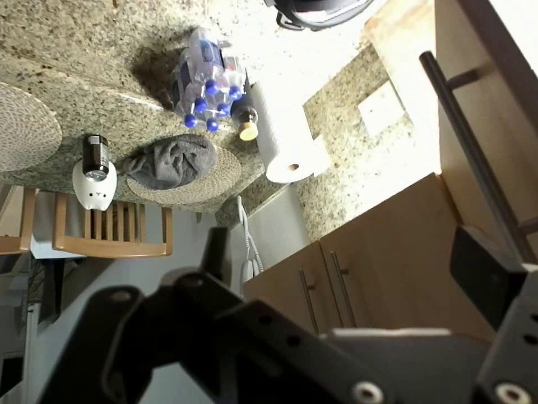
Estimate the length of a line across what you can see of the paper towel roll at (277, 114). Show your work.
Real size ≈ 32.0 cm
Edges: (269, 78), (294, 180)
Apparent size = √((294 - 269)² + (180 - 78)²) = 105 px
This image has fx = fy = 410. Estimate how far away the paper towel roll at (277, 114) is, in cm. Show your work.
Depth = focal length · real size / apparent size = 410 · 32.0 / 105 = 125.0 cm
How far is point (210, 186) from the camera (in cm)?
150.1
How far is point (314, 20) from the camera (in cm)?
78.6
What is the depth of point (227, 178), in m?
1.471
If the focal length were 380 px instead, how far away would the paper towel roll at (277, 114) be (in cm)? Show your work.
Depth = focal length · real size / apparent size = 380 · 32.0 / 105 = 115.8 cm
